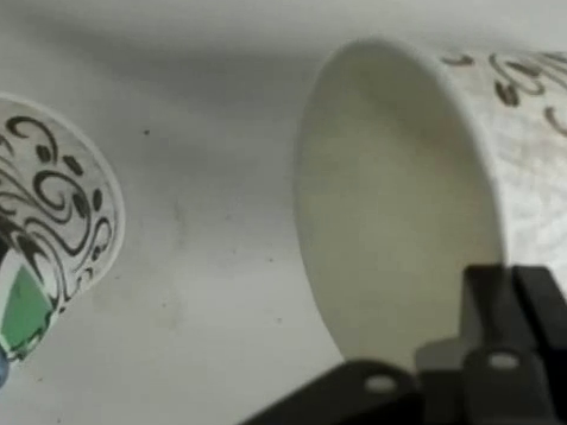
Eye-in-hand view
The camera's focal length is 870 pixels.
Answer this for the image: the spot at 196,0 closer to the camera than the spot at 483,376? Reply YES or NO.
NO
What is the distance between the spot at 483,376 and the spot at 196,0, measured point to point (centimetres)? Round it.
About 20 cm
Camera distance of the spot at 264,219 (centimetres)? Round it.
About 32 cm
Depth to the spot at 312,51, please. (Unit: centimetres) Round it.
About 29 cm
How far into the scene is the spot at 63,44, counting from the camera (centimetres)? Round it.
About 30 cm
